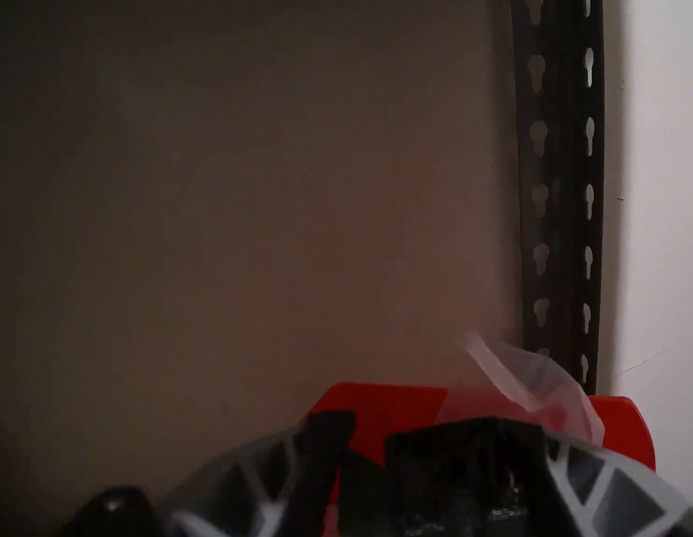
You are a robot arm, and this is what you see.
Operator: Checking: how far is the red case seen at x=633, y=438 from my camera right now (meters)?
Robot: 0.174 m
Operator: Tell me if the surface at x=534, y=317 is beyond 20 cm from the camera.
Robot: Yes
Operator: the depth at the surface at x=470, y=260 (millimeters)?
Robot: 290 mm
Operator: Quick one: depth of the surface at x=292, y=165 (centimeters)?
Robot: 26.8 cm
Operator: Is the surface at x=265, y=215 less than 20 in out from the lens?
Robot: Yes
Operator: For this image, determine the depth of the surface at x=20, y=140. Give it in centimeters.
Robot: 25.5 cm
